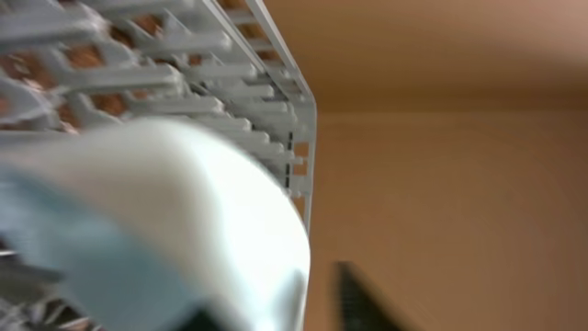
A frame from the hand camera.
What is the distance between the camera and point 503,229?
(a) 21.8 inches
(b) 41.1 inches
a

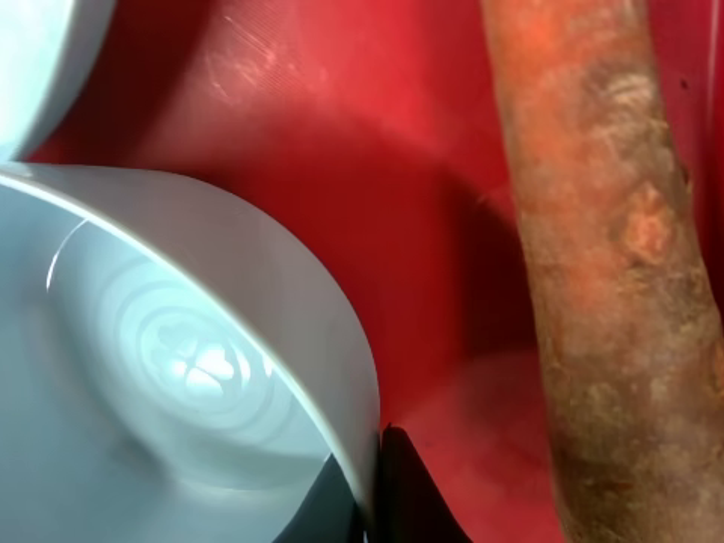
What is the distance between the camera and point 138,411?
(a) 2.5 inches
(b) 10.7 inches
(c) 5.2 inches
c

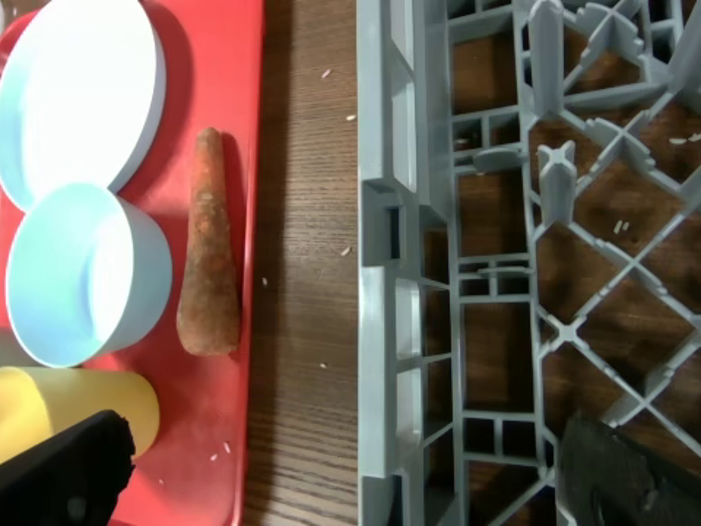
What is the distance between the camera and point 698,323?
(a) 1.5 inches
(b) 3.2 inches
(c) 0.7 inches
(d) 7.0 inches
d

